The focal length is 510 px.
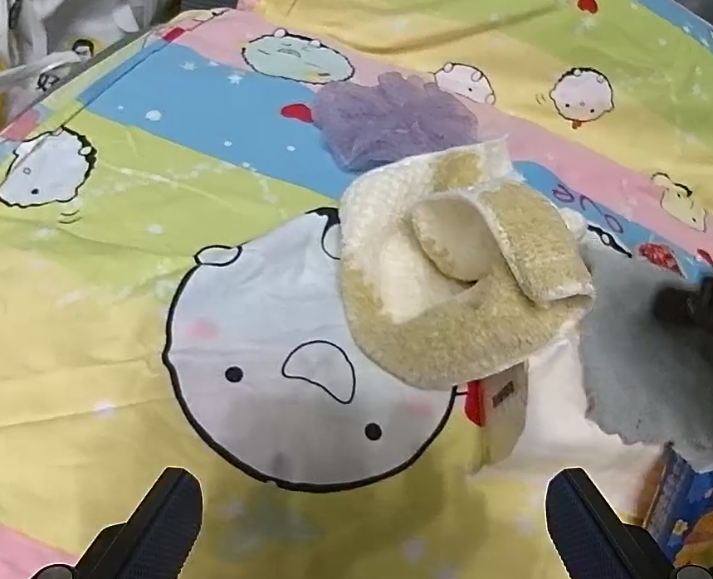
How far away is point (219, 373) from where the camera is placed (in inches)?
8.51

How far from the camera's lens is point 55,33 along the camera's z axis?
43.4 cm

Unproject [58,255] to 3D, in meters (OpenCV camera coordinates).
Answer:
(-0.147, -0.019, 0.222)

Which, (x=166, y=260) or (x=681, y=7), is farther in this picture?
(x=681, y=7)

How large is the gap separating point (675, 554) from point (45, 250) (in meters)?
0.344

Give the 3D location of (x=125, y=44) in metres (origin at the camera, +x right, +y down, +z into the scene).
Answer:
(-0.188, -0.203, 0.354)

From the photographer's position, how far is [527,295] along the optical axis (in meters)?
0.179

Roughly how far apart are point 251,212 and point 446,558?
0.204 metres

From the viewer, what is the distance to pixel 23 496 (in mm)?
152

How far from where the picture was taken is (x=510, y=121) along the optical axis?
0.463m

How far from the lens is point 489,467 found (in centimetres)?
20.6

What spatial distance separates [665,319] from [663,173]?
0.401 meters

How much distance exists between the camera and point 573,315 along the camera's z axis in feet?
0.646

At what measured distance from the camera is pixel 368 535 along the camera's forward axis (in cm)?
18.9

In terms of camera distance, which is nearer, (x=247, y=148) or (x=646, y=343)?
(x=646, y=343)

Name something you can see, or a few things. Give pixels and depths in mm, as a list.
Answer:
- cartoon bedsheet (49, 515): 152 mm
- yellow scrub mitt (456, 266): 243 mm

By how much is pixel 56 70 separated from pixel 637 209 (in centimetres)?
55.5

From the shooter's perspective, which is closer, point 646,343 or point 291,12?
point 646,343
